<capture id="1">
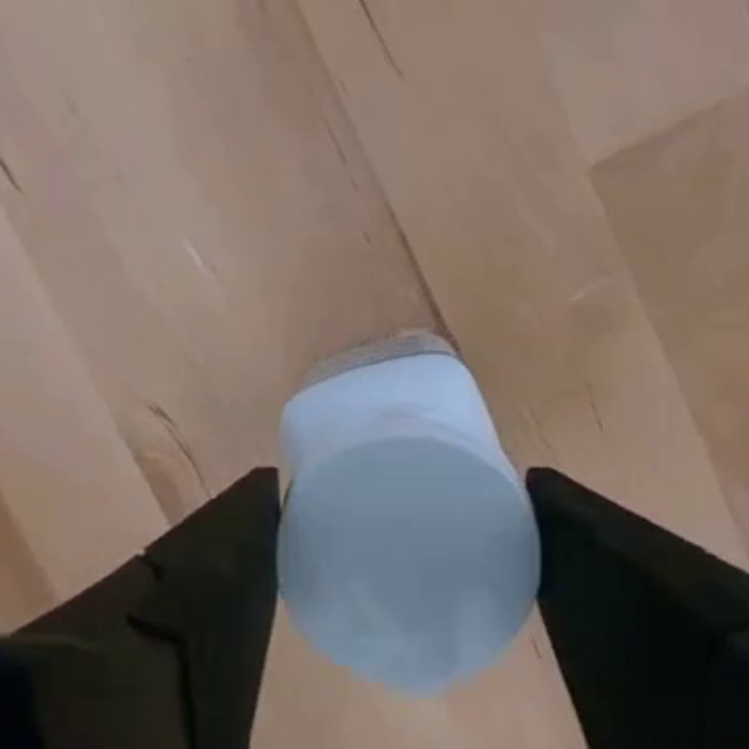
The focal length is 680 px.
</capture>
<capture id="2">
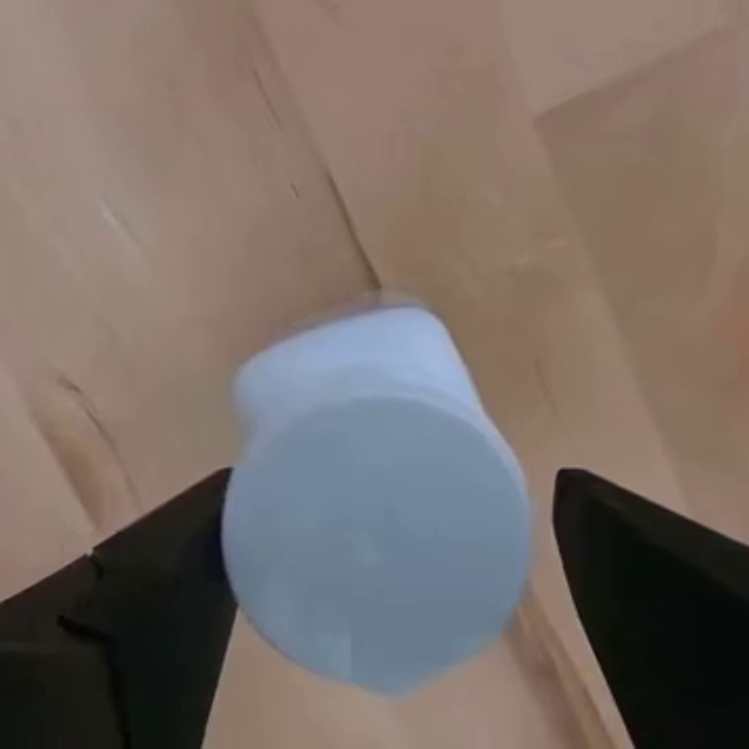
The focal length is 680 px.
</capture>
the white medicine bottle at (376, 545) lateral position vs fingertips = left by 0.3 inches
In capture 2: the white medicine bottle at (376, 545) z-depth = 3.2 inches
